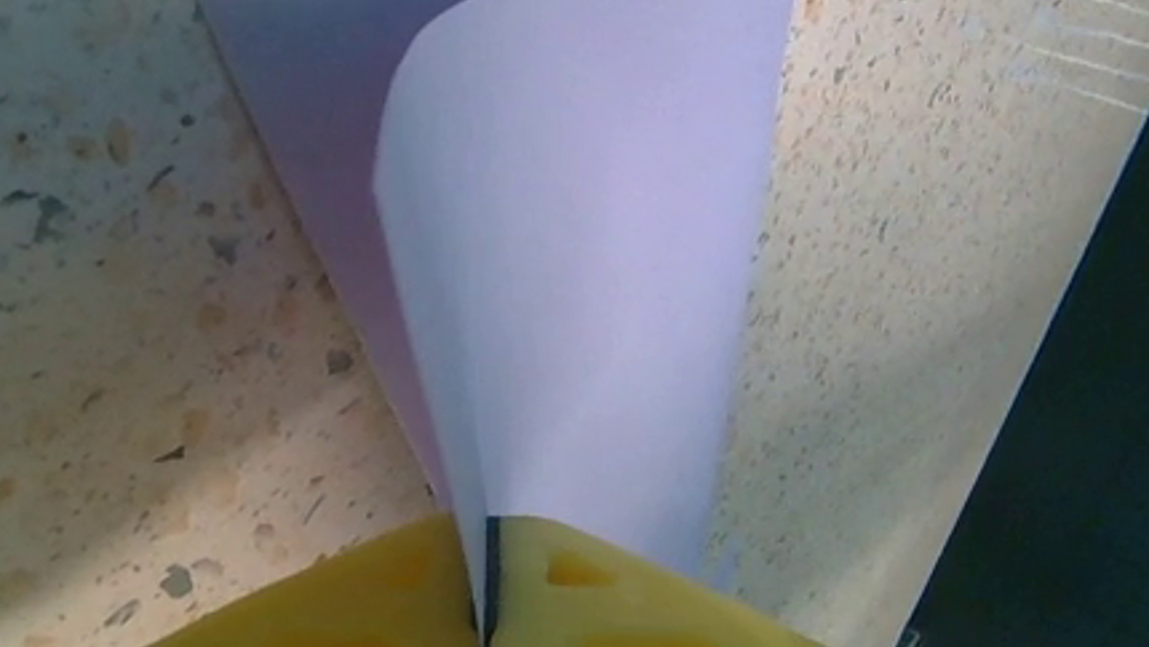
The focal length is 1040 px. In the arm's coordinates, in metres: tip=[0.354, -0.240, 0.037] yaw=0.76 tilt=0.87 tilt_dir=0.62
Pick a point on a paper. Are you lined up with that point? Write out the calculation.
Paper: at (517, 118)
Where the gripper would land if it went straight down: (296, 433)
Gap right in the image ≈ 0.027 m
Gap up in the image ≈ 0.028 m
Image right, in the arm's axes = (cos(yaw), sin(yaw)) = (cos(0.76), sin(0.76)) = (0.725, 0.689)
Image up, in the arm's axes = (-sin(yaw), cos(yaw)) = (-0.689, 0.725)
Move = gap right × image right + gap up × image up = 0.027 × (0.725, 0.689) + 0.028 × (-0.689, 0.725) = (0.000, 0.039) m
New position = tip + move = (0.354, -0.240) + (0.000, 0.039) = (0.354, -0.201) m
Distance to move = √(0.000² + 0.039²) = 0.039 m
Lined up (within 0.02 m)? 0.039 ≥ 0.02, so no
